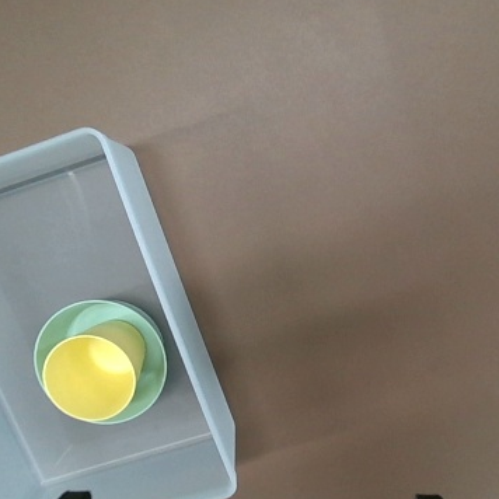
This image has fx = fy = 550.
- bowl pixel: column 156, row 362
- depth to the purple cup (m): No purple cup in view
